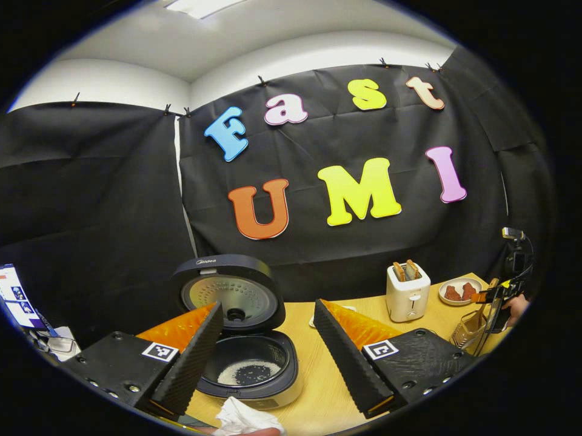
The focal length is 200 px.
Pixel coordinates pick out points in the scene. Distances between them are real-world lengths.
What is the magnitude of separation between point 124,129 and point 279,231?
1.022 m

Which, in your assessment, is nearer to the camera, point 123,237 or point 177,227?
point 123,237

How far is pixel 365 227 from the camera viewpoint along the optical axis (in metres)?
0.730

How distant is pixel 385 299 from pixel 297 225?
48.9cm

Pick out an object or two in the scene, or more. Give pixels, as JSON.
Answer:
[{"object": "rice cooker", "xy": [274, 394]}, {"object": "holder", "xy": [468, 330]}, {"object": "little rice", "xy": [250, 372]}]

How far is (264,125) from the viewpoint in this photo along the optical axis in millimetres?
873

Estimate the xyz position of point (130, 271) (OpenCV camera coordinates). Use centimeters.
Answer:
(-71.6, 27.8, 61.5)

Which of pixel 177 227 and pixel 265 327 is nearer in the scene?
pixel 265 327

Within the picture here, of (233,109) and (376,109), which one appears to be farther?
(233,109)

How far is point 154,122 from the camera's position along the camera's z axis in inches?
31.22

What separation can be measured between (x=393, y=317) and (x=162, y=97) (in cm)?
192.6

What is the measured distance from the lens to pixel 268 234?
830 mm

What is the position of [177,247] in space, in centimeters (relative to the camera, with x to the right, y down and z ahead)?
(-59.0, 17.7, 88.2)

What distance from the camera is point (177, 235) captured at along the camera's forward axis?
2.927 ft

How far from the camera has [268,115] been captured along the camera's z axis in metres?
0.857

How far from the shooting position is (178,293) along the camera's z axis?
11.31 inches

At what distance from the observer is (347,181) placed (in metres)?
0.760

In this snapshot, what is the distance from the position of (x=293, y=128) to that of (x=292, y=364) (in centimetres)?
97.3
